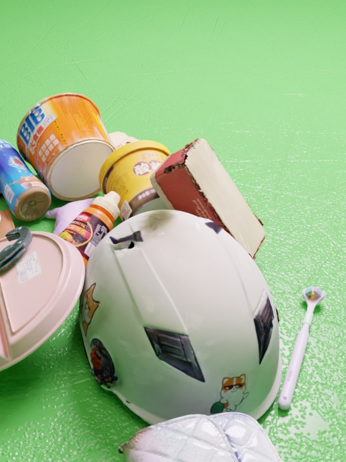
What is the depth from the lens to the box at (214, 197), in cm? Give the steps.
Edges: (179, 149), (252, 258)
Actual size parallel to the image plane ≈ 17.3 cm
Apparent size = √((252 - 179)² + (258 - 149)²) = 131 px
Focal length ≈ 590 px
Depth = focal length × actual size / apparent size = 590 × 17.3 / 131 = 77.9 cm
